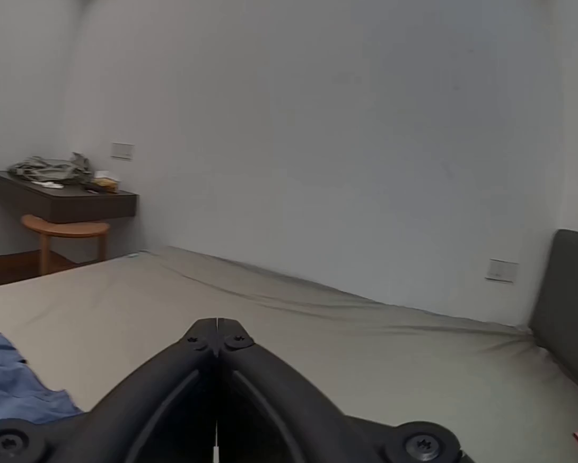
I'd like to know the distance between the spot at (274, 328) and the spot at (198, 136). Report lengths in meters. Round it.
about 1.1 m
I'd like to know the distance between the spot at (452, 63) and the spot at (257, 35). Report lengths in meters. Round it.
about 1.0 m
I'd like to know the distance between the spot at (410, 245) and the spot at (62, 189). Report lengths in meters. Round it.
about 1.8 m
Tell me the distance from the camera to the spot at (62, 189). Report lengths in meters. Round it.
about 1.2 m
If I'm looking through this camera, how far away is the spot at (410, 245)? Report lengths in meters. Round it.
about 1.3 m
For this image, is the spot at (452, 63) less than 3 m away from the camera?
yep
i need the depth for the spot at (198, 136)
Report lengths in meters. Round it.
about 1.5 m
